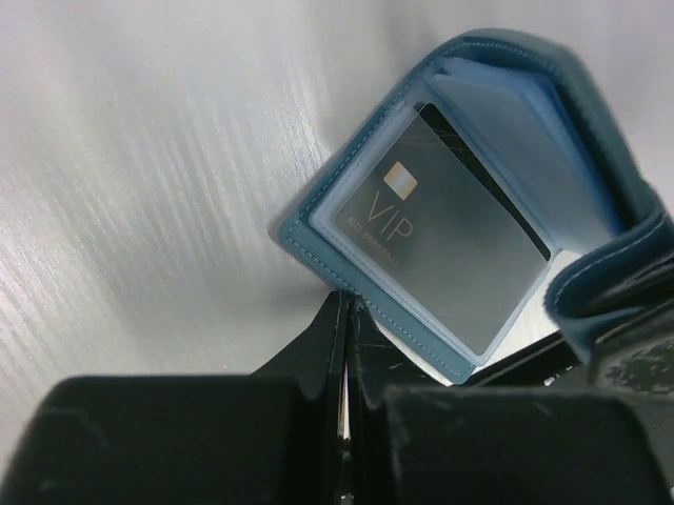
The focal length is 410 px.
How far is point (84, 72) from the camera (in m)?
0.111
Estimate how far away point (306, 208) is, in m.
0.137
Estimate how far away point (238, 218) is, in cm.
13.3
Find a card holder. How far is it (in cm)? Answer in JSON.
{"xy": [532, 125], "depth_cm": 9.7}
